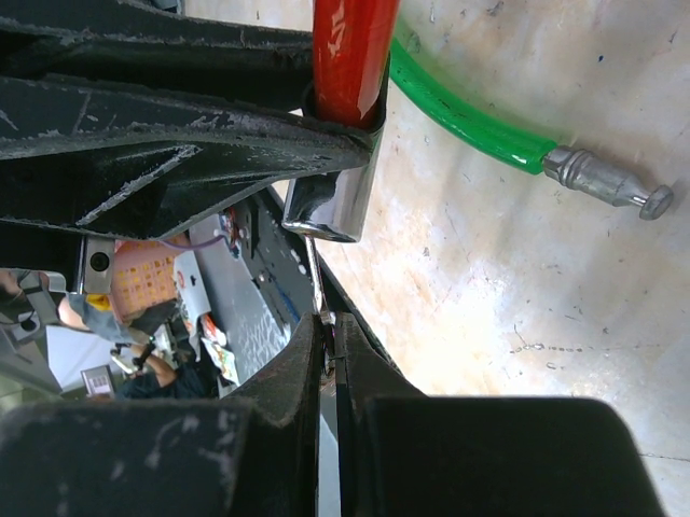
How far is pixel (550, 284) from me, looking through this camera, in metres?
0.144
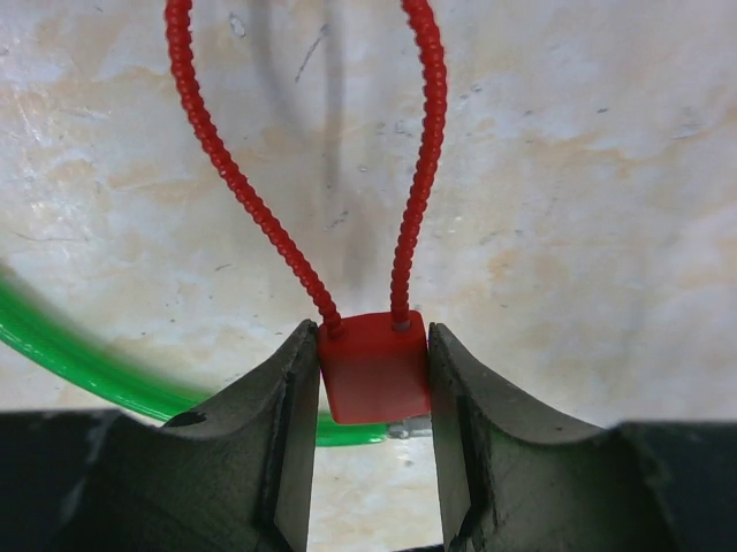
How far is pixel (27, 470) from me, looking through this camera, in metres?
0.032
